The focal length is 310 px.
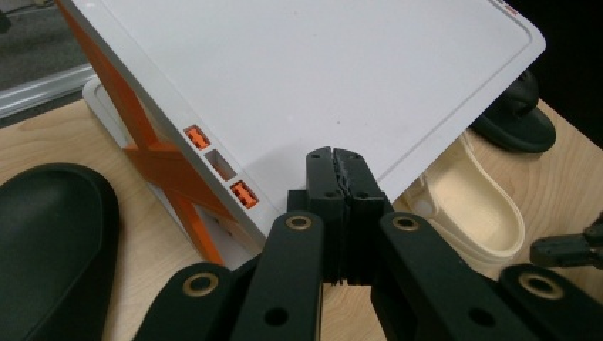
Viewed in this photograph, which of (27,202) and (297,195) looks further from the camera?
(27,202)

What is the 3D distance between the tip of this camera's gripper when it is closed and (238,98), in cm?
4.9

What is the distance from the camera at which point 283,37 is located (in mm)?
147

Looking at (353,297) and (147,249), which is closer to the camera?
(147,249)

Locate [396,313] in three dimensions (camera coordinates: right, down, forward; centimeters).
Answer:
(2.2, 3.3, 7.0)

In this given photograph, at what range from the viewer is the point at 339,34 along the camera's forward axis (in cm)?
15.8

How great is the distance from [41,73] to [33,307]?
3.881 ft

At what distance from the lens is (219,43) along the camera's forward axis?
0.135 metres

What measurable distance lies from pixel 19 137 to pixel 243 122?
260 mm

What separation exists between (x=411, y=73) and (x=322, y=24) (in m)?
0.052

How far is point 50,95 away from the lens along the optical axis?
3.305 feet

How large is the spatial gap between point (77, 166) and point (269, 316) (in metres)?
0.255

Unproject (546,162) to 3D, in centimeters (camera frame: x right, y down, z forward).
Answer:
(33.3, -1.1, 41.6)

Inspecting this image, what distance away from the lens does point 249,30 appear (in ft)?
0.469

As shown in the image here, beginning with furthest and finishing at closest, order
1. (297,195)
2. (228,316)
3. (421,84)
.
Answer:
(421,84)
(297,195)
(228,316)

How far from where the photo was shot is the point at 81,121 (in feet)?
0.922

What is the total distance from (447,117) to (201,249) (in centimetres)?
18.4

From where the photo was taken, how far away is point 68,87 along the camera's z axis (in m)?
1.034

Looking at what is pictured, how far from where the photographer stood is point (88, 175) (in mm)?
235

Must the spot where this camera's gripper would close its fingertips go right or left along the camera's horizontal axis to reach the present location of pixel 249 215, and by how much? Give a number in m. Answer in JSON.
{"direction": "left", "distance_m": 0.027}

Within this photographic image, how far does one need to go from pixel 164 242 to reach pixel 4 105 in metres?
1.113

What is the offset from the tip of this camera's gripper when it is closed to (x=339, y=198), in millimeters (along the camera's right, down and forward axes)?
(0, 5, -34)

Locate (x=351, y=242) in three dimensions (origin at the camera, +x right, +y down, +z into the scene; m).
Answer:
(0.013, 0.019, 0.082)

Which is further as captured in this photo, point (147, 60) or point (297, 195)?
point (147, 60)

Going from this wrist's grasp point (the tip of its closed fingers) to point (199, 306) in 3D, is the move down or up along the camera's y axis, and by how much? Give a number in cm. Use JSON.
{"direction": "down", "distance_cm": 2.1}

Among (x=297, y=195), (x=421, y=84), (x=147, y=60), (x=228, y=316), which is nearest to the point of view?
(x=228, y=316)

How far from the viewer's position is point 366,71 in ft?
0.495
